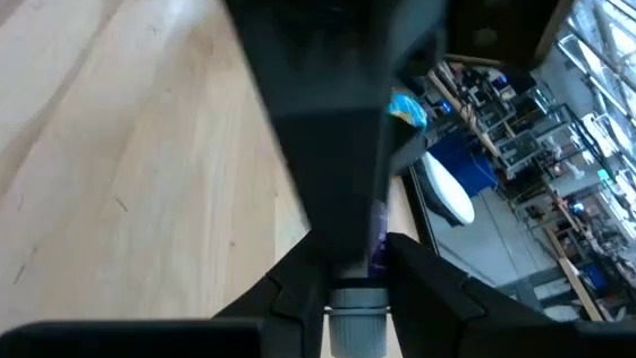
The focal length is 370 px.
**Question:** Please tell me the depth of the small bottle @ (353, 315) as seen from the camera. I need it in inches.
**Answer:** ~3.5in

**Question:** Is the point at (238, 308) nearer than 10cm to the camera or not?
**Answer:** yes

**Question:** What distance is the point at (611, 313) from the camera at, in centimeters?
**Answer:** ~230.5cm

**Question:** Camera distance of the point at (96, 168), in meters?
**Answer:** ~0.236m

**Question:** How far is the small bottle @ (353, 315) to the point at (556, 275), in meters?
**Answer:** ~2.785m

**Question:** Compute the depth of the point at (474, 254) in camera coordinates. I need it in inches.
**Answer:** ~140.2in

